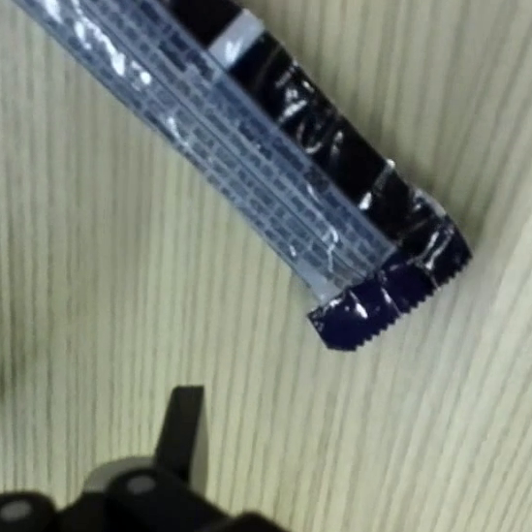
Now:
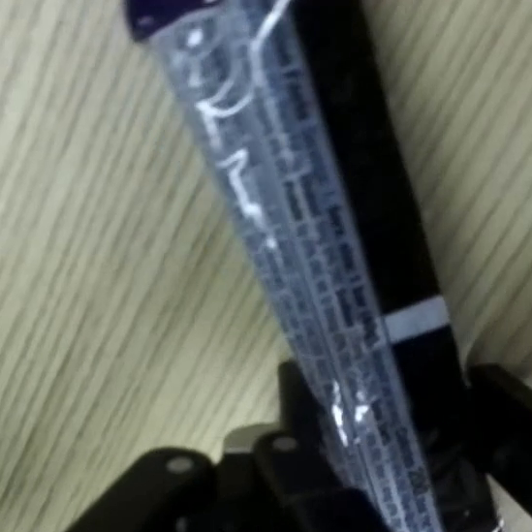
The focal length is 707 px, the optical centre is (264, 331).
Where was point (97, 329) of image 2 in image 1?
[23, 187]
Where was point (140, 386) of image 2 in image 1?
[79, 224]
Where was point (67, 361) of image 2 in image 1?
[11, 227]
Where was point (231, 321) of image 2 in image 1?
[125, 132]
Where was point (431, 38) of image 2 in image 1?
out of view
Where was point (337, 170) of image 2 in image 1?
out of view
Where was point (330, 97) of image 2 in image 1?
out of view
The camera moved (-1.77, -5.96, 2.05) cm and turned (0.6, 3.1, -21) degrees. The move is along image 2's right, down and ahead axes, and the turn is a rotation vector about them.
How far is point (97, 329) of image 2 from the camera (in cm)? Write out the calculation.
Same point in image 1: (23, 187)
Lens distortion: small
With the camera's turn undone = (23, 187) rotated by (-0.6, -3.1, 21) degrees = (49, 107)
Disparity in y = 107 - 329 = -222 px
Pixels from centre = 107 - 331 = -224 px
Depth = (focal length × move down - pixels from centre × move ahead) / disparity = (707 × (-5.96) - (-224) × 2.05) / (-222) = (-4213.72 - (-459.2)) / (-222) = -3754.52 / (-222) = 16.9 cm
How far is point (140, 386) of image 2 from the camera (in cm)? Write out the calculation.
Same point in image 1: (79, 224)
Lens distortion: small
With the camera's turn undone = (79, 224) rotated by (-0.6, -3.1, 21) degrees = (89, 163)
Disparity in y = 163 - 386 = -223 px
Pixels from centre = 163 - 331 = -168 px
Depth = (focal length × move down - pixels from centre × move ahead) / disparity = (707 × (-5.96) - (-168) × 2.05) / (-223) = (-4213.72 - (-344.4)) / (-223) = -3869.32 / (-223) = 17.4 cm
